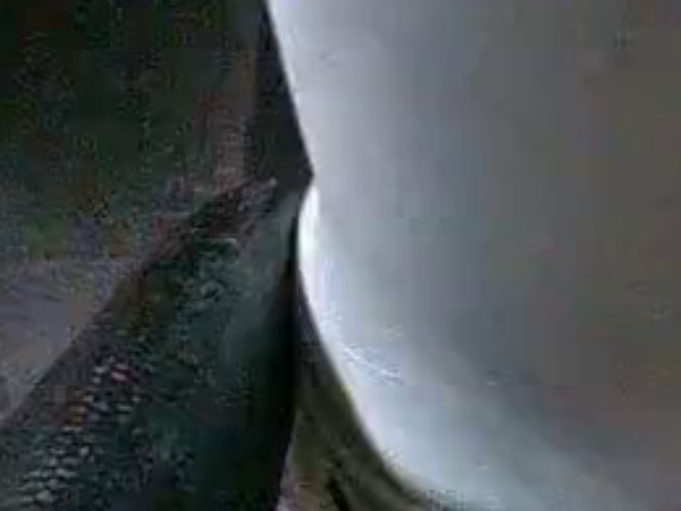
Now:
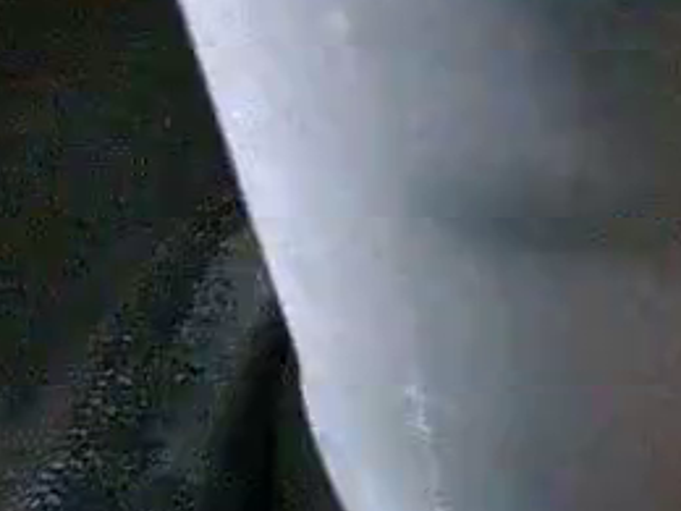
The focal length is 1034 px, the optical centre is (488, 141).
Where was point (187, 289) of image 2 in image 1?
on the gripper
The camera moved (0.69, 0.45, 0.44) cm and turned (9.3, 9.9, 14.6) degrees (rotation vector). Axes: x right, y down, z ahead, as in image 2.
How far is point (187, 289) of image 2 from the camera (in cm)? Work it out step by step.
Same point in image 1: it moves with the camera, so can't triangulate
Depth by eye ≈ 8.1 cm
